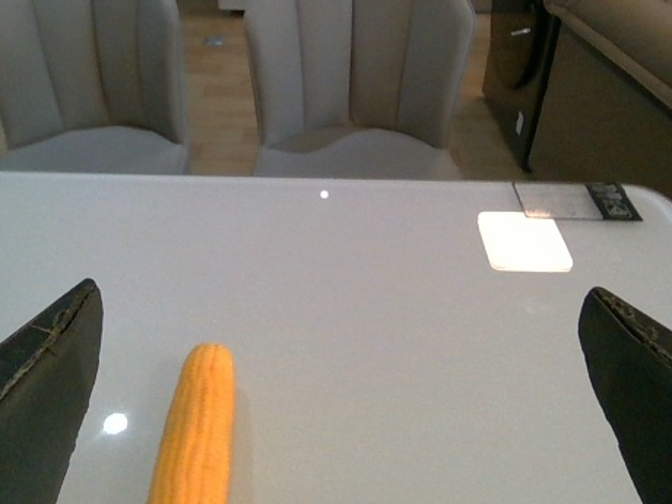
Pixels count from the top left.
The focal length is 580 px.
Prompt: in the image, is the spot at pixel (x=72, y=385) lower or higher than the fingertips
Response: The spot at pixel (x=72, y=385) is lower in the image.

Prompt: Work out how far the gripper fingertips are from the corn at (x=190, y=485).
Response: I'd put it at 315 mm.

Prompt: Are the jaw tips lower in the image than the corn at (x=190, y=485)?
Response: No.

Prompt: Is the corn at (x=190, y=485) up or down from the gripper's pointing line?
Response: Move the gripper down.

